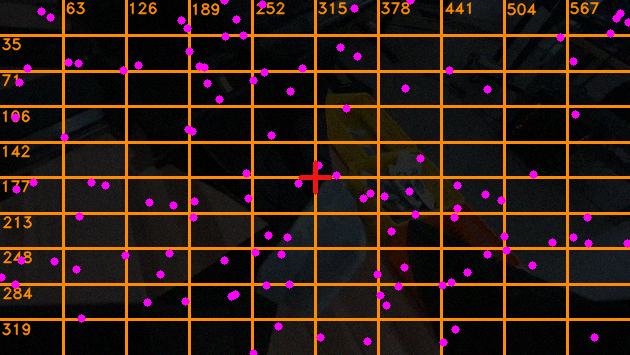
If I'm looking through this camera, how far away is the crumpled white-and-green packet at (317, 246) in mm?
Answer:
89 mm.
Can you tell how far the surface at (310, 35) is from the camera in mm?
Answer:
111 mm.
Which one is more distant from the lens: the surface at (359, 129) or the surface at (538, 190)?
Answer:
The surface at (538, 190).
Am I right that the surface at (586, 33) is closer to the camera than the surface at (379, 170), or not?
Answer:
No.
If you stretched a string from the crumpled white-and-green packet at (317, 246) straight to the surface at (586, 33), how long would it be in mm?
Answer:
3279 mm.
